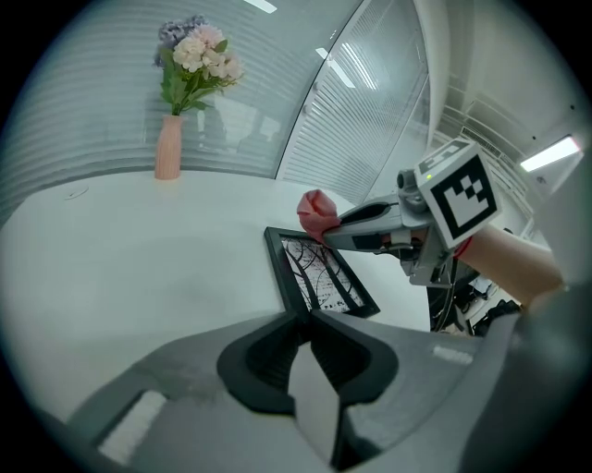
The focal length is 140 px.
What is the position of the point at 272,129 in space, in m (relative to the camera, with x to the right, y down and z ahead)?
(-0.079, -0.334, 0.361)

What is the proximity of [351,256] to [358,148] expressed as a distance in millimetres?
700

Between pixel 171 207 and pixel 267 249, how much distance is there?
158 millimetres

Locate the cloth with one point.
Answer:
(316, 212)

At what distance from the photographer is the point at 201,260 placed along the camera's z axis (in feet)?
0.407

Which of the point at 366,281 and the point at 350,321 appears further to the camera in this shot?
the point at 366,281

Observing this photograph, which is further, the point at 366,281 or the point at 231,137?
the point at 231,137

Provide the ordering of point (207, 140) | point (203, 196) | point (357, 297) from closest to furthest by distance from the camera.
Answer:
point (357, 297), point (203, 196), point (207, 140)

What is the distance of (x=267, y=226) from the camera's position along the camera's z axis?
0.200 m

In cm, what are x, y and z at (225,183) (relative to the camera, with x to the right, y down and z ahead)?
(-17.0, -12.8, 29.1)

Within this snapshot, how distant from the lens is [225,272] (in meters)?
0.127

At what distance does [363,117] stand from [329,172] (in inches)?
13.00

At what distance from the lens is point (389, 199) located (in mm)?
155

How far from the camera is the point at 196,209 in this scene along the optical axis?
181 millimetres

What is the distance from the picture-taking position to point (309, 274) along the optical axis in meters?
0.161

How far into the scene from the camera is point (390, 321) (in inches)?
6.11

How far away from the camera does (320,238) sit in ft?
0.637

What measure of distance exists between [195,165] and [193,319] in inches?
15.25
